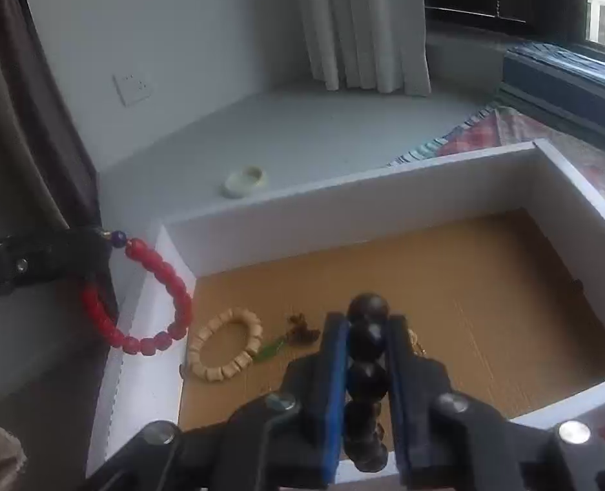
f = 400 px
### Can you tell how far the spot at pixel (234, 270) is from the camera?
20.0 inches, roughly.

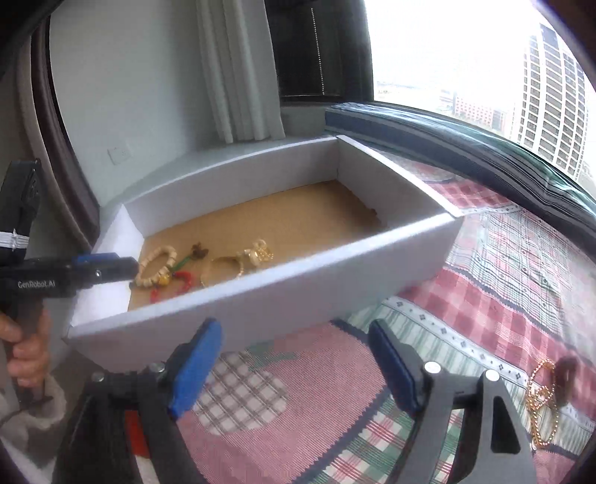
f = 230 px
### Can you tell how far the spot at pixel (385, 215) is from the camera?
13.5 inches, roughly.

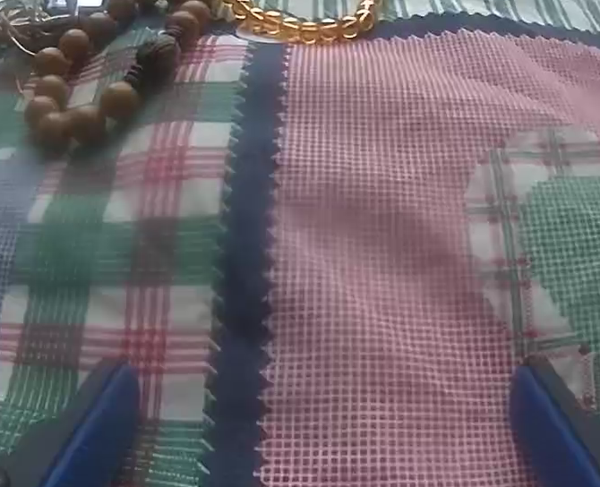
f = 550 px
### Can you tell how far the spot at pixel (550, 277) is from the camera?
4.8 inches, roughly.

